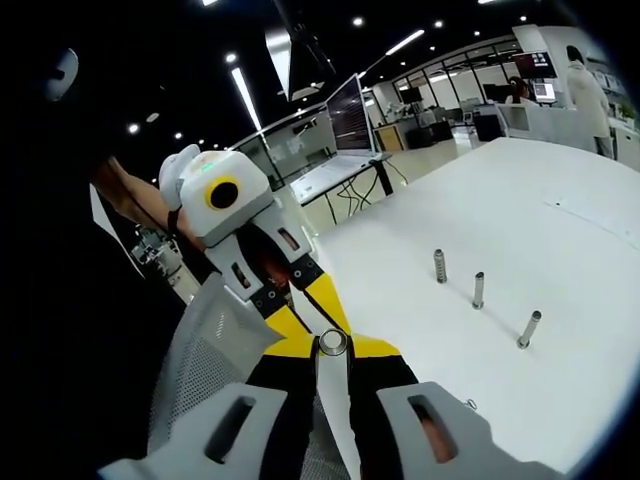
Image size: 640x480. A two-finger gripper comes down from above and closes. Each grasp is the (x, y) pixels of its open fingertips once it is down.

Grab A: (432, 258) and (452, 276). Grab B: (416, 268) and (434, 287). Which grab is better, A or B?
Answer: A

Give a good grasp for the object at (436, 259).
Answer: [[428, 270], [452, 266]]

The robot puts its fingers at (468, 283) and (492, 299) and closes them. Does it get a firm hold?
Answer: Yes

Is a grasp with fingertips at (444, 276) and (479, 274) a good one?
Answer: No

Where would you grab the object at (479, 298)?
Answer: [[460, 292], [497, 291]]

